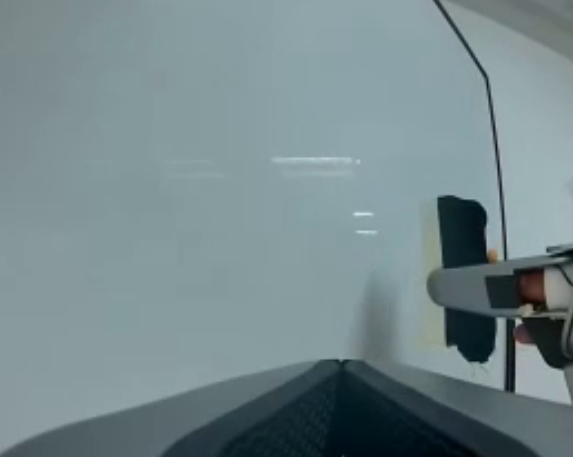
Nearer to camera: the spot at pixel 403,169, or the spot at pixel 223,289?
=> the spot at pixel 223,289
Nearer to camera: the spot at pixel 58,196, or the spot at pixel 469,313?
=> the spot at pixel 58,196
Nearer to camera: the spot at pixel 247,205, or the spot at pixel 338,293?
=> the spot at pixel 247,205
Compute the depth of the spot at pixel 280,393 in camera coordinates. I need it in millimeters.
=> 89 millimeters
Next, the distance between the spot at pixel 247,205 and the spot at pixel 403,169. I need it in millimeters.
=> 205 millimeters
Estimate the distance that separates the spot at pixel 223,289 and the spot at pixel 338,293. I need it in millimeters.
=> 99 millimeters
